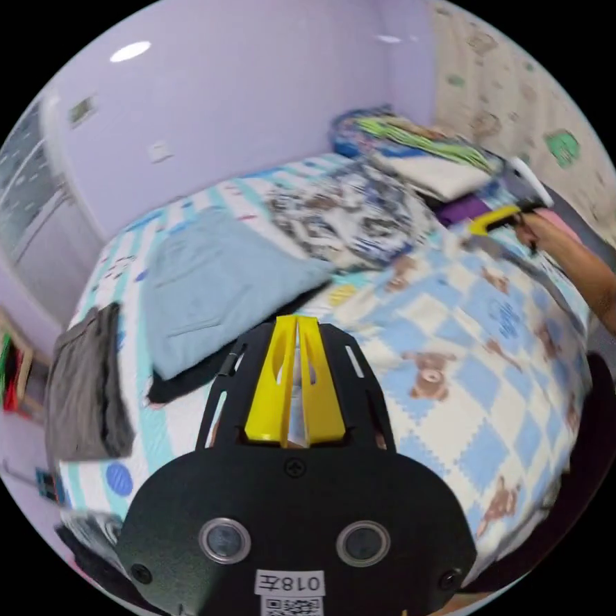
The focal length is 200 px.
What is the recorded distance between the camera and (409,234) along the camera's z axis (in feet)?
1.287

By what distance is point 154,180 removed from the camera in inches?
31.90

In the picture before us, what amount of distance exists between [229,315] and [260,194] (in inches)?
28.43

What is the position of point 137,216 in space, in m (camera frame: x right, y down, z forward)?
(-1.083, -0.607, 0.879)

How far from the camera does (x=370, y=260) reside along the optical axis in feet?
1.231

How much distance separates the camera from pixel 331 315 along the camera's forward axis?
0.355 m

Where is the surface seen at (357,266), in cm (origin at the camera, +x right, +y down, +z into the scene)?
(10.0, -8.5, 38.4)

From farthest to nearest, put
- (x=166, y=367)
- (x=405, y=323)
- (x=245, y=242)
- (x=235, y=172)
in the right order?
(x=235, y=172) → (x=245, y=242) → (x=405, y=323) → (x=166, y=367)

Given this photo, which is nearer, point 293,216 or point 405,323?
point 405,323

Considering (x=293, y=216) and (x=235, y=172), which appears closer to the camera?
(x=293, y=216)

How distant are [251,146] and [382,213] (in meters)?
1.164

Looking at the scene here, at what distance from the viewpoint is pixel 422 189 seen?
0.521 meters

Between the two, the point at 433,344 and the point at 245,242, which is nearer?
the point at 433,344

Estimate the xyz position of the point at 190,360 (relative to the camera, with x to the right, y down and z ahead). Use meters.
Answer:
(-0.185, 0.082, 0.267)

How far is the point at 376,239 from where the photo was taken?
1.223 feet

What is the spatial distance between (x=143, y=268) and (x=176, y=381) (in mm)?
504

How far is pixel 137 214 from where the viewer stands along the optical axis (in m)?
0.873

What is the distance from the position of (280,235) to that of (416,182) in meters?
0.496

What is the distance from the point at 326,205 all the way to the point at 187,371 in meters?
0.417

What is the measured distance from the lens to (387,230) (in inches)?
15.19

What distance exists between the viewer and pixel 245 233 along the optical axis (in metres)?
0.435

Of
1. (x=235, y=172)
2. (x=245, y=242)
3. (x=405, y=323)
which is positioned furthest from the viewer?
(x=235, y=172)

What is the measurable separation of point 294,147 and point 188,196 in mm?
787
